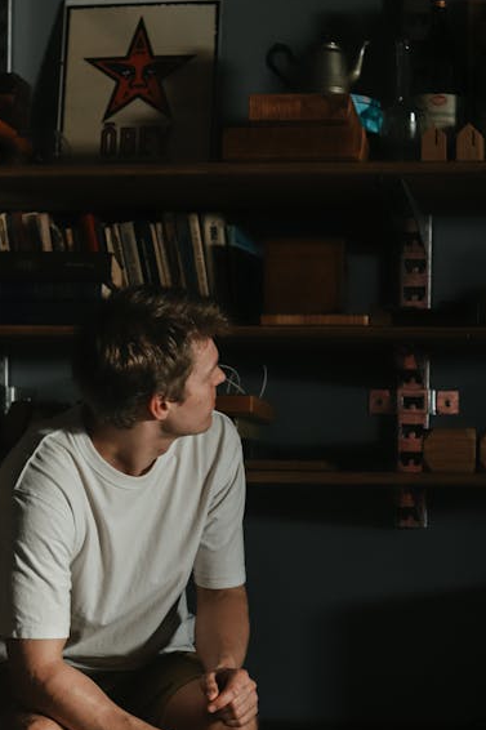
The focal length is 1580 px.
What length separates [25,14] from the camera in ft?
11.7

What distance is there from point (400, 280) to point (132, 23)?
2.71 ft

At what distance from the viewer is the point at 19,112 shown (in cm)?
341

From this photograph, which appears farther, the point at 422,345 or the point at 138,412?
the point at 422,345

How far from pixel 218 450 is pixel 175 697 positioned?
445mm

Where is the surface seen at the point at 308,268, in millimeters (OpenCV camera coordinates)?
(133, -193, 3217)

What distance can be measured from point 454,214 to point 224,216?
49 centimetres

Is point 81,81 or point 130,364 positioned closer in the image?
point 130,364

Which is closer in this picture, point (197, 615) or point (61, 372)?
point (197, 615)

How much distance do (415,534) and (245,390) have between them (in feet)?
1.58

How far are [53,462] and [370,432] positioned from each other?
3.30 feet

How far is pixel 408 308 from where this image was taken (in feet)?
10.5

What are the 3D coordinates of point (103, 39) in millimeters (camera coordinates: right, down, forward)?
(-306, -712, 3522)

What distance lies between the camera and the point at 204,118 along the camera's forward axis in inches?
135

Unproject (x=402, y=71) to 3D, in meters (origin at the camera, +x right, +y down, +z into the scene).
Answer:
(0.32, -0.59, 3.28)

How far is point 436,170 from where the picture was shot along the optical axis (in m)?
3.08

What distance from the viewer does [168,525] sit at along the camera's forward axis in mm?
2707

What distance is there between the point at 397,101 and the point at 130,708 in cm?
134

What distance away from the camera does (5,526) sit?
252 cm

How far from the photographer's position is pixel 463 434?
123 inches

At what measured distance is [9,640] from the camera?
245 cm
